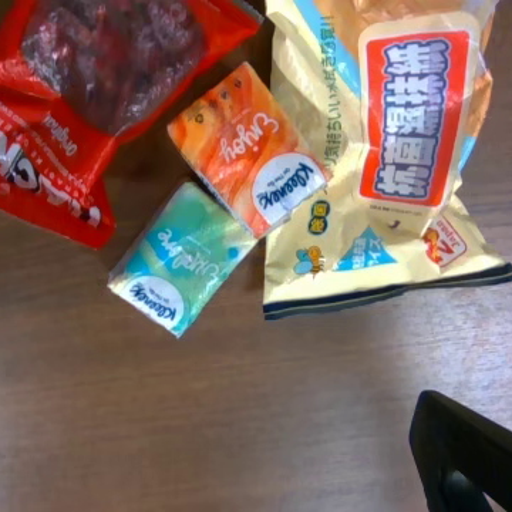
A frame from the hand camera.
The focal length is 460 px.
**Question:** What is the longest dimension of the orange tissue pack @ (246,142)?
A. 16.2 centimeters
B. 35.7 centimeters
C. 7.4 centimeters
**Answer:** C. 7.4 centimeters

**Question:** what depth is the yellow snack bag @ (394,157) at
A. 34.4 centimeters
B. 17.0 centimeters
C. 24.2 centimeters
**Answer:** C. 24.2 centimeters

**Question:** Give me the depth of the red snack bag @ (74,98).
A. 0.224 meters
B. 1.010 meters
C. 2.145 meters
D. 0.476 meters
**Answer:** A. 0.224 meters

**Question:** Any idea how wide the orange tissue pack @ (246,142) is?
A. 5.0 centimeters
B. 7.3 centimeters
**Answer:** A. 5.0 centimeters

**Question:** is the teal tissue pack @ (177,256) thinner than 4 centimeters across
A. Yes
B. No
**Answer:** B. No

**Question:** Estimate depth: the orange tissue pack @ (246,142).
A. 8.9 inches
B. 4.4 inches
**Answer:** A. 8.9 inches

